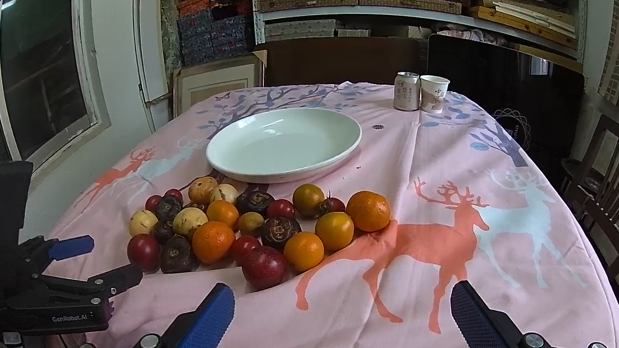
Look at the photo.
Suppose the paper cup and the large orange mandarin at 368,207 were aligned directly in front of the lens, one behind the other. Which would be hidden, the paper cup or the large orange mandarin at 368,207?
the paper cup
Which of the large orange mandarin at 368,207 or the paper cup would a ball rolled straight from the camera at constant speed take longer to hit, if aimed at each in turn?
the paper cup
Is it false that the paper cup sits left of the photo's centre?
yes
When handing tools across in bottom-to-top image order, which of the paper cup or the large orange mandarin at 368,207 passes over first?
the large orange mandarin
